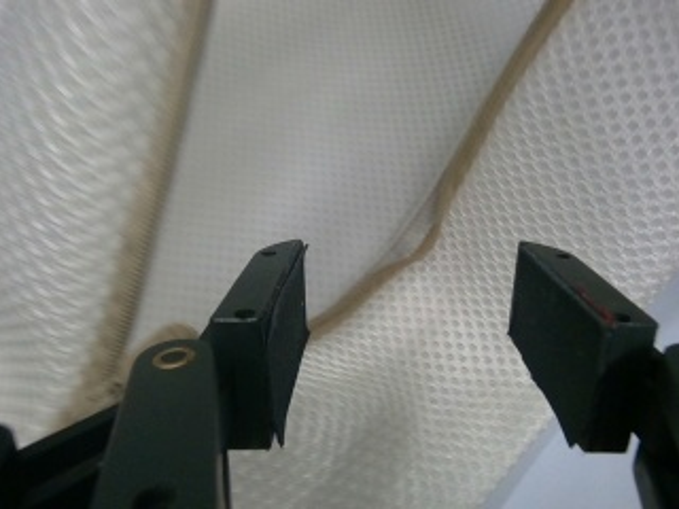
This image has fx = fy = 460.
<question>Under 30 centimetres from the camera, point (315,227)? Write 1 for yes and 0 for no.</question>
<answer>1</answer>
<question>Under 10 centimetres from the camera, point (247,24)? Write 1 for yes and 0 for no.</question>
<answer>0</answer>
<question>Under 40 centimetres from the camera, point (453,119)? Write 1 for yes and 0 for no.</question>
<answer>1</answer>
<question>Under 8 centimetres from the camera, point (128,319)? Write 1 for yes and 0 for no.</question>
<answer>0</answer>
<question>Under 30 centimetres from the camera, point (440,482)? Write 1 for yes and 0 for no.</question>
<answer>1</answer>
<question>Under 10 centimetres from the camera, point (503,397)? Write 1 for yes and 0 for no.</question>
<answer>0</answer>
